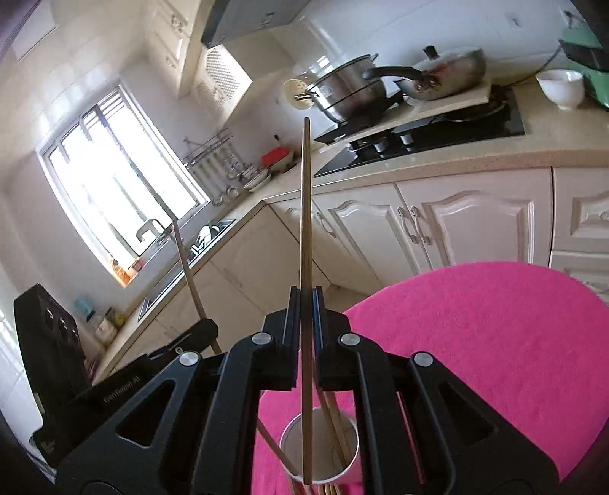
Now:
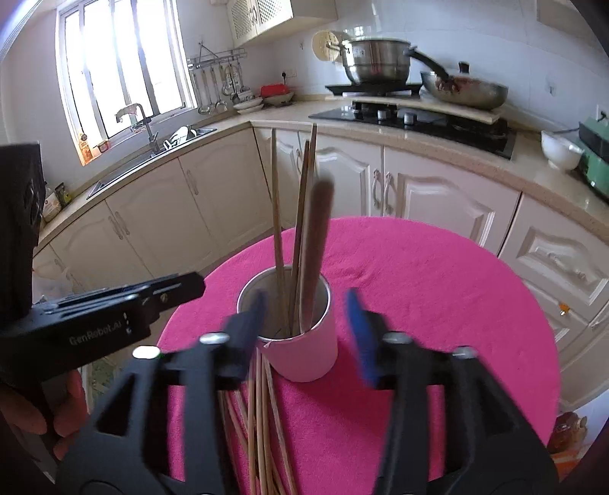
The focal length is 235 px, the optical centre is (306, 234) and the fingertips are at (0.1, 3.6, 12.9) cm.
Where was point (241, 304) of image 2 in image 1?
[284, 445]
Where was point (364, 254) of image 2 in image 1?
[409, 334]
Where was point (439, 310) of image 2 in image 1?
[497, 375]
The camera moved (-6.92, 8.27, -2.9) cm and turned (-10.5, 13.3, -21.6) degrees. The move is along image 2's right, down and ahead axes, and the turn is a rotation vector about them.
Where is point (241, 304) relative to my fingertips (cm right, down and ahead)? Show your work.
Same point in image 1: (284, 445)
Lens distortion: too large to triangulate
Depth ~ 19.0 cm
Right of the camera ~ -5.6 cm
Down from the camera ~ 6.0 cm
Offset = (right, down, depth) - fingertips = (-5.6, 6.0, 19.0) - (0.1, 3.6, 12.9) = (-5.7, 2.4, 6.1) cm
Would the fingertips close on that exact spot? no
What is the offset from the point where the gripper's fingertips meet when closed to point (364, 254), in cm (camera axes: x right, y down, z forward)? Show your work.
Same point in image 1: (409, 334)
Lens distortion: too large to triangulate
Depth ~ 35.8 cm
Right of the camera ~ 9.1 cm
Down from the camera ~ 3.1 cm
Offset = (right, down, depth) - fingertips = (9.1, 3.1, 35.8) - (0.1, 3.6, 12.9) = (9.0, -0.5, 22.9) cm
Would the fingertips close on that exact spot? no
